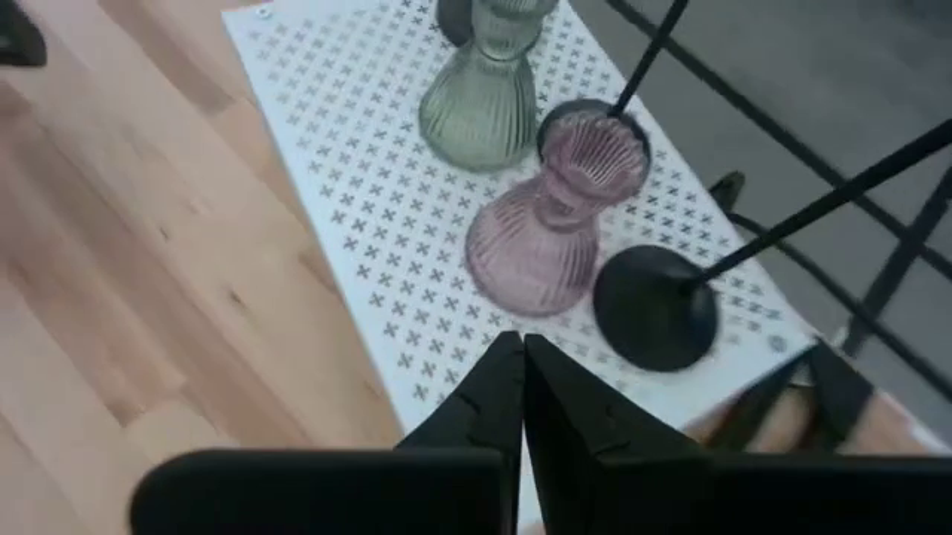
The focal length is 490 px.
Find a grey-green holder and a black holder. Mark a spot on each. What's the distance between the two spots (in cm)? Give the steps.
Grey-green holder: pixel (482, 101), depth: about 25.1 cm
Black holder: pixel (653, 309), depth: about 24.1 cm
Offset in the image plane: about 13.7 cm
Depth offset = 25.1 - 24.1 = 1.0 cm
Distance = sqrt(offset in the image plane^2 + depth offset^2) = sqrt(13.7^2 + 1.0^2) = 13.7 cm
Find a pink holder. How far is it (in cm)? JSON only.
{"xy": [554, 223], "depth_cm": 21.7}
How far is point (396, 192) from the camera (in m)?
0.256
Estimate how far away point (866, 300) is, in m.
1.520
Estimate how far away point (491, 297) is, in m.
0.241
